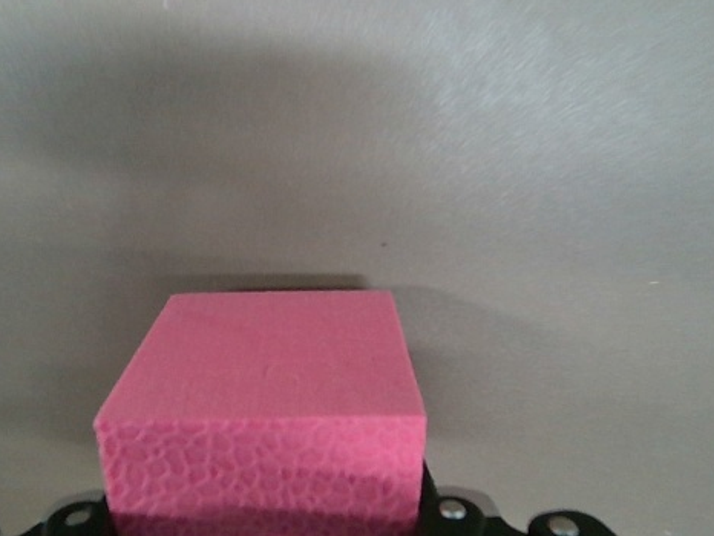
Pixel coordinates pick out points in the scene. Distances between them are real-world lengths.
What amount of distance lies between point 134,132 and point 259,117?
0.117 ft

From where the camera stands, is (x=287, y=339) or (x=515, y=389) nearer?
(x=287, y=339)

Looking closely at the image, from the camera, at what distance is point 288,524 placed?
4.48 inches

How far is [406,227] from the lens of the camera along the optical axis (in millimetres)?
170

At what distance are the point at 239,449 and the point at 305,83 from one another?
0.318ft

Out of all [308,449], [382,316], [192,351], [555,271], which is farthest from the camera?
[555,271]

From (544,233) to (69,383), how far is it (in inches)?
5.93

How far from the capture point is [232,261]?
171 mm

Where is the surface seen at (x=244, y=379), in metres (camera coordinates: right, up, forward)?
(-0.023, -0.022, 0.120)

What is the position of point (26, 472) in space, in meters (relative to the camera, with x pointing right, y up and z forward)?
(-0.108, -0.067, 0.190)

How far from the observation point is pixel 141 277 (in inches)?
6.78

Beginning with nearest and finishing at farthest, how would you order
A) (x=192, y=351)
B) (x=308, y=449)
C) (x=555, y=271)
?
(x=308, y=449), (x=192, y=351), (x=555, y=271)

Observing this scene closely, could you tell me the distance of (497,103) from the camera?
161mm

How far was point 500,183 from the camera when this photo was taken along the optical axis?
6.59 inches

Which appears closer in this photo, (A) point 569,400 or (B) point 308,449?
(B) point 308,449

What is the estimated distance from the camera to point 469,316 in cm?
17.9

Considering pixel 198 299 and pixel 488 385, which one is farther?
pixel 488 385

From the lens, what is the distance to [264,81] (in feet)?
0.515

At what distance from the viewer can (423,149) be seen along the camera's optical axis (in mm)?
164

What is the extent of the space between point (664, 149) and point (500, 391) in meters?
0.084

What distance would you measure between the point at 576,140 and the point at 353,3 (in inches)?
2.80

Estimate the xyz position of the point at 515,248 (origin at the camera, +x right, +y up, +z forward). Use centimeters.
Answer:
(4.5, 0.6, 17.3)
